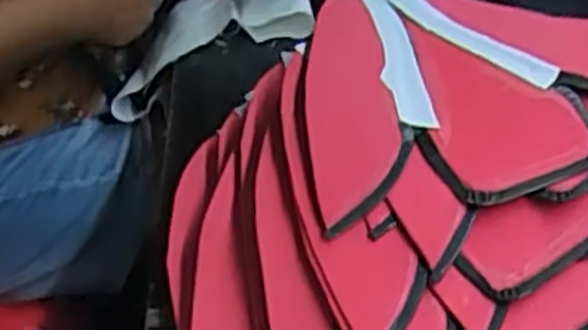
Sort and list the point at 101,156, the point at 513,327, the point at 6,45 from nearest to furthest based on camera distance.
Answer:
the point at 513,327, the point at 6,45, the point at 101,156

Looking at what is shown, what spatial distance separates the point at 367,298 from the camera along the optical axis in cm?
44.3

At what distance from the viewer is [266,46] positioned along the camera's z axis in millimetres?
807

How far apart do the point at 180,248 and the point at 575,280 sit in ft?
0.731

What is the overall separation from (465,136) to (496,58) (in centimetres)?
7.3

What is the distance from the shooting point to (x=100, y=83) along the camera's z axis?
89.5 centimetres

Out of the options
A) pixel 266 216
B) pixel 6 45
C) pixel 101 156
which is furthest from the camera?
pixel 101 156

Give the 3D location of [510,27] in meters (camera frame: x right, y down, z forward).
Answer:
(0.141, -0.089, 0.564)

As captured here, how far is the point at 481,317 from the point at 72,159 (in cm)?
46.6

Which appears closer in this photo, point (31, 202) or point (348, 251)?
point (348, 251)

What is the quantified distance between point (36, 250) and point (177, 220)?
1.001ft

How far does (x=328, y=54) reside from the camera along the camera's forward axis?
537mm

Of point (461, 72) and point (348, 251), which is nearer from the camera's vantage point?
point (348, 251)

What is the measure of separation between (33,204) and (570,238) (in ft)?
1.623

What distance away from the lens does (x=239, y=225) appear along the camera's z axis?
51.2cm

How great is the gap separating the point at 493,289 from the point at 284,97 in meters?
0.173

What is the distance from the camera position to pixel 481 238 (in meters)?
0.458

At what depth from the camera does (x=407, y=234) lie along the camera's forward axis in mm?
458

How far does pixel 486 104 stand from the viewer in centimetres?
50.3

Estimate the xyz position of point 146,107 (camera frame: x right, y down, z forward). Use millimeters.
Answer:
(-133, -52, 816)

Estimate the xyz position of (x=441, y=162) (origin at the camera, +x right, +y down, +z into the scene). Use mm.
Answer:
(81, -1, 480)

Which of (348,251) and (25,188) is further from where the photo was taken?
(25,188)

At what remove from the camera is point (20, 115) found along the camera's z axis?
818 mm
